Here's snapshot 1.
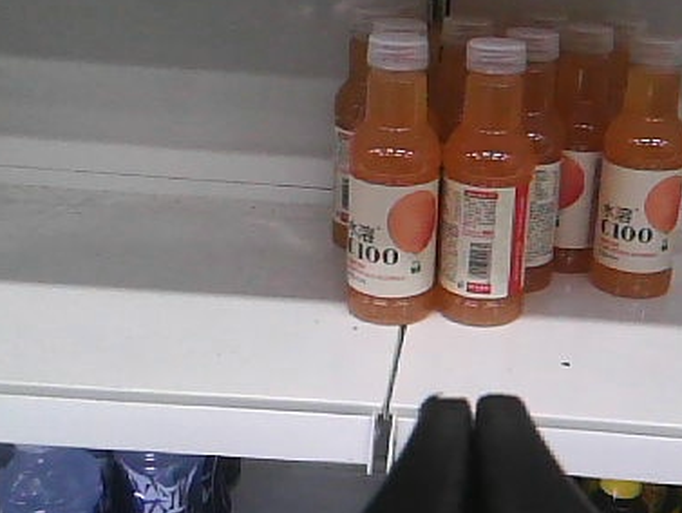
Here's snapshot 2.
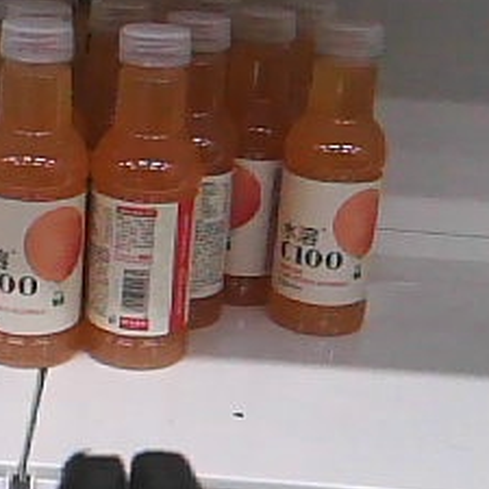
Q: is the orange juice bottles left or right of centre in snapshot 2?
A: Left.
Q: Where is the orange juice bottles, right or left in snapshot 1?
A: Right.
